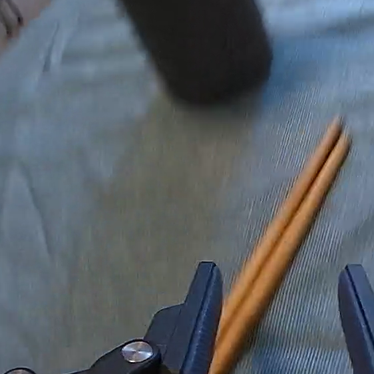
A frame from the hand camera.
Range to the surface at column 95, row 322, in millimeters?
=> 180 mm
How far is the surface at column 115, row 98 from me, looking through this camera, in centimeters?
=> 28.3 cm
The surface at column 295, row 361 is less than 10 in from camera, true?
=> yes
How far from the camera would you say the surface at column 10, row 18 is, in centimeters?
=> 108.1 cm
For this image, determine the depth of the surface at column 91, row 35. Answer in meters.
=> 0.371 m
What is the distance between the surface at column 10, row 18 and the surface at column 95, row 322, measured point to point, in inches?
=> 46.1 in
